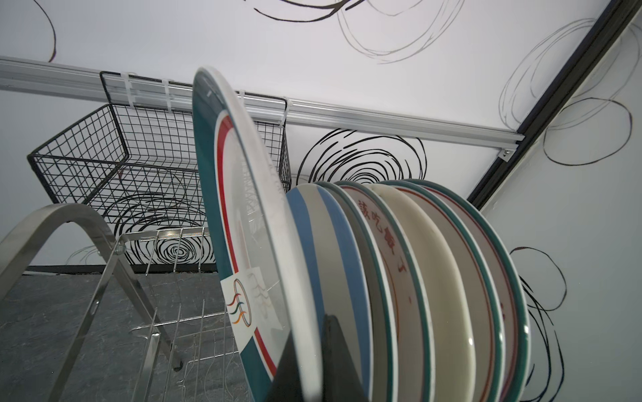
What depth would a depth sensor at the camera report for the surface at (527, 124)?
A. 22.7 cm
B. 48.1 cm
B
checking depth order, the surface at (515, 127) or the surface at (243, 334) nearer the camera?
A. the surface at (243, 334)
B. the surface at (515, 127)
A
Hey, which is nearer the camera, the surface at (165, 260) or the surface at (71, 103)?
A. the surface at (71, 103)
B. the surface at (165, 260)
A
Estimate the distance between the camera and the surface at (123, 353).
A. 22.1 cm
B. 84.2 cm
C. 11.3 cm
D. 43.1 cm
D
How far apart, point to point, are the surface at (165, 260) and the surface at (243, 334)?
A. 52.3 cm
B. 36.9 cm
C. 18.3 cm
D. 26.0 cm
A
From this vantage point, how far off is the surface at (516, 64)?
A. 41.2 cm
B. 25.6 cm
A
